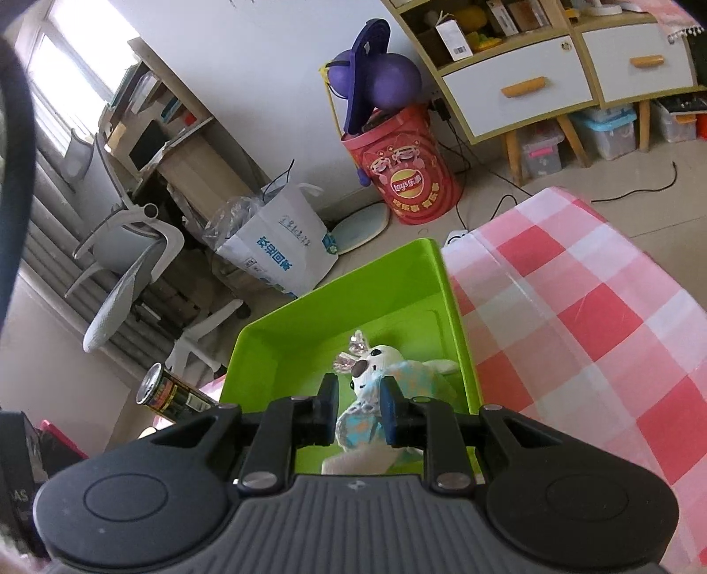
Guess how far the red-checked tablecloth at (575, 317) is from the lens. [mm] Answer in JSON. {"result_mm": 217}
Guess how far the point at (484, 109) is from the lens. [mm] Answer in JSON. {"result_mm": 647}
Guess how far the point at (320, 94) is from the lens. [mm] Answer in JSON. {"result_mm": 936}
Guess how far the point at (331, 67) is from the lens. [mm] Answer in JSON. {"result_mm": 710}
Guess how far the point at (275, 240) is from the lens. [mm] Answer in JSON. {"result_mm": 1009}
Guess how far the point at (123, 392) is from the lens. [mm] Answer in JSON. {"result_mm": 1399}
